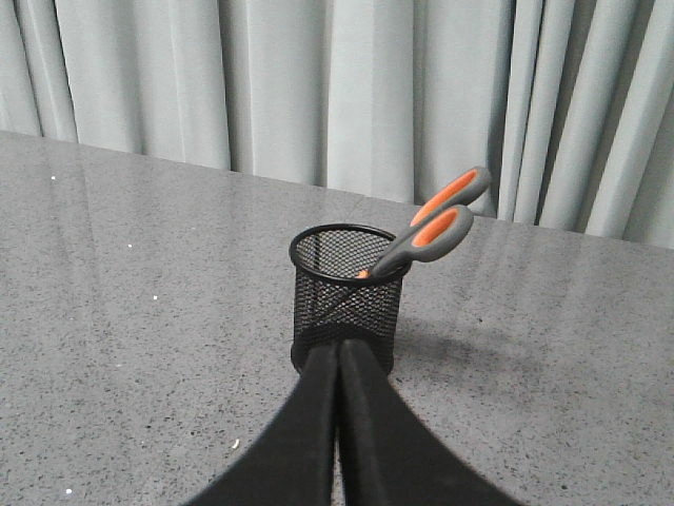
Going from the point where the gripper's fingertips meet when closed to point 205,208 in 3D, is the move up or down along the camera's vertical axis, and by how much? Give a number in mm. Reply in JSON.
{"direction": "up", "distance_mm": 75}

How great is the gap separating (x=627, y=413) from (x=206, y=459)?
0.296 metres

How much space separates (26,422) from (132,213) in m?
0.340

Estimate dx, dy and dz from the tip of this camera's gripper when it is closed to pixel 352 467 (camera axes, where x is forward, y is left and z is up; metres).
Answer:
(-0.039, -0.001, -0.002)

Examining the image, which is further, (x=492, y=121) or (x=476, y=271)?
(x=492, y=121)

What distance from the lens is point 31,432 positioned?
1.075ft

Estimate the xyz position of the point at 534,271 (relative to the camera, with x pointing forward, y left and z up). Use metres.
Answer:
(0.565, -0.211, -0.032)

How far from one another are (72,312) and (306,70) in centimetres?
42.7

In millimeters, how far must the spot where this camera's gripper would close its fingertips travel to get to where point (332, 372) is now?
22

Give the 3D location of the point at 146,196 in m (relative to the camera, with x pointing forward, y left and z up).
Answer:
(0.684, 0.256, 0.060)

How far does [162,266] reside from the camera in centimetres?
52.6

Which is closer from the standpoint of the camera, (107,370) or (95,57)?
(107,370)

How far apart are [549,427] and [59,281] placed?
0.437 metres

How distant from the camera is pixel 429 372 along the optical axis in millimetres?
405

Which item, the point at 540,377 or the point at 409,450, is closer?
the point at 409,450

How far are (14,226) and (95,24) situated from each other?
0.341 m

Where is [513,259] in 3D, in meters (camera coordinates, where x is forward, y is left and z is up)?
(0.587, -0.196, -0.020)

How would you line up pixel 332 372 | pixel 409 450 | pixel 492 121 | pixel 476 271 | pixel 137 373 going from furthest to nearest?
pixel 492 121 → pixel 476 271 → pixel 137 373 → pixel 332 372 → pixel 409 450

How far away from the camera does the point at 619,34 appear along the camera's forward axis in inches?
23.39

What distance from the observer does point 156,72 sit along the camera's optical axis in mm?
768

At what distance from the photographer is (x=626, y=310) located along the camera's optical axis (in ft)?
1.655

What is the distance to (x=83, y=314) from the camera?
1.454 ft

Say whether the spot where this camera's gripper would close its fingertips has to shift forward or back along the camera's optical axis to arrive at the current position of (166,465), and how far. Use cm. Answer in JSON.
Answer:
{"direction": "forward", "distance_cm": 19.5}

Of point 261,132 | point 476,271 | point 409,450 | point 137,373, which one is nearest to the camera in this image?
point 409,450

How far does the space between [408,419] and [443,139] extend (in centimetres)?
65.8

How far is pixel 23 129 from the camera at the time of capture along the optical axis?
2.912 ft

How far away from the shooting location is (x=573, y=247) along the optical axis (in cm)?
62.5
